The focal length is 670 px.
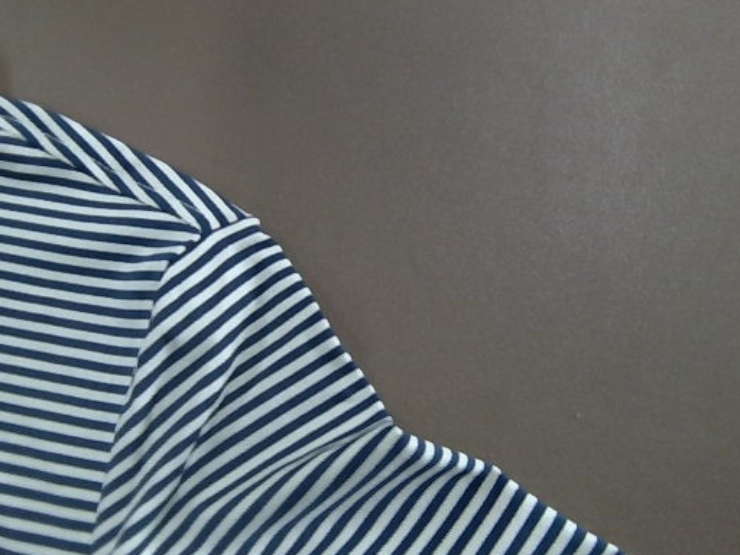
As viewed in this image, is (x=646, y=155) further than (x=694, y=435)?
Yes

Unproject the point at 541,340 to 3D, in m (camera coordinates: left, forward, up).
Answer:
(-0.053, 0.207, -0.020)

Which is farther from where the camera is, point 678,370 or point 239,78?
point 239,78

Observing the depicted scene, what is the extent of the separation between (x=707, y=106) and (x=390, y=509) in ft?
0.54

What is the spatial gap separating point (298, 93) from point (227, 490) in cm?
13.7

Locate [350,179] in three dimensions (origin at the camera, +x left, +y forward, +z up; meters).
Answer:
(0.007, 0.229, 0.033)

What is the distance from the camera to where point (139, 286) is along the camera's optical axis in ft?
0.72

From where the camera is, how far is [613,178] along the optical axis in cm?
21.8

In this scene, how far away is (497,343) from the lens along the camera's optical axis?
208 mm

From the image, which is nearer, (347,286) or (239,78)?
(347,286)

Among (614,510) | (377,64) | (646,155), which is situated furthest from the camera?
(377,64)

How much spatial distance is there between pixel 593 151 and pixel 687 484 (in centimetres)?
10.7

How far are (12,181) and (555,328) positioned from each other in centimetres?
19.7

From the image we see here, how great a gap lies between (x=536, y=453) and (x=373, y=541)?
5.5 cm

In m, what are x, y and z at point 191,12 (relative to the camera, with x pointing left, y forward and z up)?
(0.067, 0.254, 0.100)

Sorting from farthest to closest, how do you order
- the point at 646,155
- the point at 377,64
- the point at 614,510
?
the point at 377,64 → the point at 646,155 → the point at 614,510

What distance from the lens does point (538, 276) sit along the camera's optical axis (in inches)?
8.35

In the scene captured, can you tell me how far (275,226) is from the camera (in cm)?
22.8

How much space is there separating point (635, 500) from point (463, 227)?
9.7 centimetres

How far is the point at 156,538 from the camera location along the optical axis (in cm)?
20.1

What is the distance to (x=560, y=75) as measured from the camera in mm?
229

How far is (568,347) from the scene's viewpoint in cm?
20.5

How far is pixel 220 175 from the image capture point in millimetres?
235
